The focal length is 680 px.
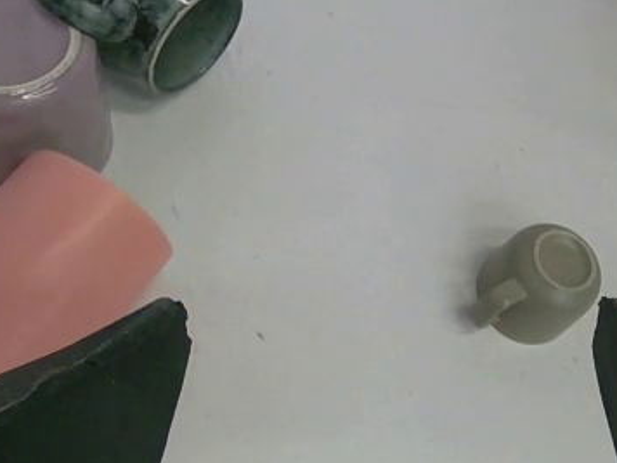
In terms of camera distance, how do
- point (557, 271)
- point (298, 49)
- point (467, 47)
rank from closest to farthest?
point (557, 271), point (298, 49), point (467, 47)

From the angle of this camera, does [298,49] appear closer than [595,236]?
No

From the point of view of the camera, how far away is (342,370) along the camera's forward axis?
14.97 inches

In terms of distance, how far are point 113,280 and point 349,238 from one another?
0.500 ft

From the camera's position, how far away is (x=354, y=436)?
1.195 ft

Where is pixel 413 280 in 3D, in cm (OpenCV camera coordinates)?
(6.5, 3.0, 41.5)

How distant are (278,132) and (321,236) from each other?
0.079 m

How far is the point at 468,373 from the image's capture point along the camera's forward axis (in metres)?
0.392

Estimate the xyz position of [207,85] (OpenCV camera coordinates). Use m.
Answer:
(-0.065, -0.095, 0.456)

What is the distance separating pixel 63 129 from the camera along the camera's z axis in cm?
35.6

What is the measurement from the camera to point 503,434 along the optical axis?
378 millimetres

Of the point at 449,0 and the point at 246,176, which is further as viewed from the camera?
the point at 449,0

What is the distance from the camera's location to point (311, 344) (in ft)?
1.262

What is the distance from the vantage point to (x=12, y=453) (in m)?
0.086

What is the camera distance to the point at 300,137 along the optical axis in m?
0.450

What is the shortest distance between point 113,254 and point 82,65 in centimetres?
9.9

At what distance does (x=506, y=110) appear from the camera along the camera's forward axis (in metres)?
0.495

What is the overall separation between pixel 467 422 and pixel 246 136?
0.222 meters

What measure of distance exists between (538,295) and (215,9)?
0.826 feet

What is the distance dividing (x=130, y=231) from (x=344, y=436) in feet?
0.503

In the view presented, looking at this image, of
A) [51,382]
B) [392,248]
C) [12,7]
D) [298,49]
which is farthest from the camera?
[298,49]

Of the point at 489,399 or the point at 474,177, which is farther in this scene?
the point at 474,177

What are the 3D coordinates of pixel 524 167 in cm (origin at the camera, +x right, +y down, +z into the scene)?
(15.4, -4.6, 47.2)
